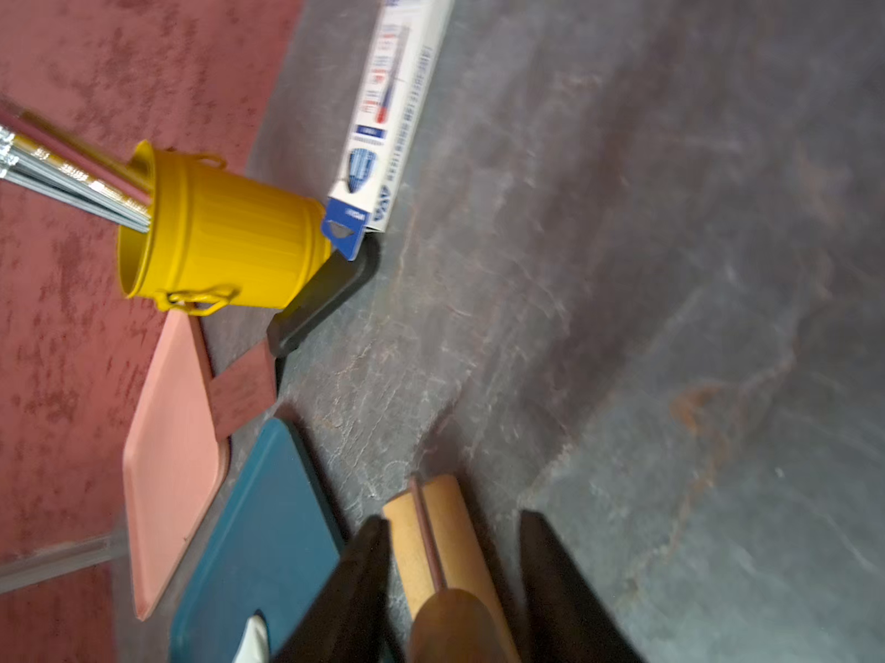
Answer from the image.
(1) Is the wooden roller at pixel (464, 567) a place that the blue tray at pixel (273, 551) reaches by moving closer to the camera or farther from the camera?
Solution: closer
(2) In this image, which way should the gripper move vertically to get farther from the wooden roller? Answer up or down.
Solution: up
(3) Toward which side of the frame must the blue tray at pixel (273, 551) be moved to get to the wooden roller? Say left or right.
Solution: right
